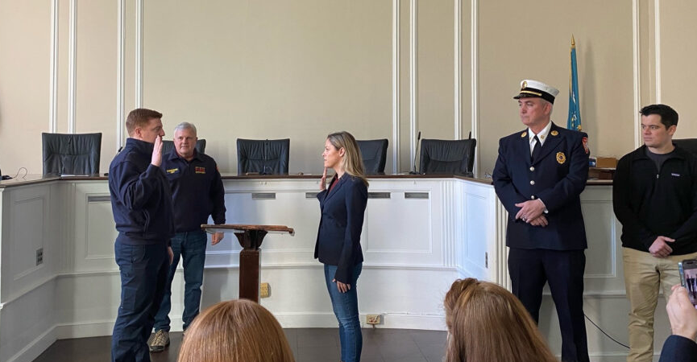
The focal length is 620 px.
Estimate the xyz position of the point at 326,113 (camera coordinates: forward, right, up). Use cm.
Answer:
(720, -25, 79)

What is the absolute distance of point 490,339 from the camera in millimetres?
1159

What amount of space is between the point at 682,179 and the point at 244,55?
16.6ft

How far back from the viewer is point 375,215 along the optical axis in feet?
15.8

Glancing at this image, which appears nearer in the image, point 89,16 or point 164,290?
point 164,290

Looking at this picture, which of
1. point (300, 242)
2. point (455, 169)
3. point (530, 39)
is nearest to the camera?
point (300, 242)

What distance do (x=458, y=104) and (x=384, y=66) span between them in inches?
38.4

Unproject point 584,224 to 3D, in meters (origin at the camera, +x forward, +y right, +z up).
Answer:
(3.52, 1.33, -0.24)

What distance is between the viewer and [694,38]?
7308mm

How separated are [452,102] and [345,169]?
13.8ft

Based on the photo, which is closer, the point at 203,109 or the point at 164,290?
the point at 164,290

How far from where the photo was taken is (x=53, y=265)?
4.34 m

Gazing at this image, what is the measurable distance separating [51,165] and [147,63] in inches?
62.6

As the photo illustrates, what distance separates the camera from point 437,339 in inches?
177

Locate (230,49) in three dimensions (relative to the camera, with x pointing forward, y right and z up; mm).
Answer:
(7071, -1348, 1508)

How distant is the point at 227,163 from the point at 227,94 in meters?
0.79

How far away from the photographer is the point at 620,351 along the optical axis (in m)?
3.63

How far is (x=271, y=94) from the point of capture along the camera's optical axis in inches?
281

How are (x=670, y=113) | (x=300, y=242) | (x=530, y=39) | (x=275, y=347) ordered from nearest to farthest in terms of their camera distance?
1. (x=275, y=347)
2. (x=670, y=113)
3. (x=300, y=242)
4. (x=530, y=39)

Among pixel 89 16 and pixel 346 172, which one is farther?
pixel 89 16

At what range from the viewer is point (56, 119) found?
6.83 metres

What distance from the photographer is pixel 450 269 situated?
15.5 feet

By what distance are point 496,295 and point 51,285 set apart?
396 centimetres
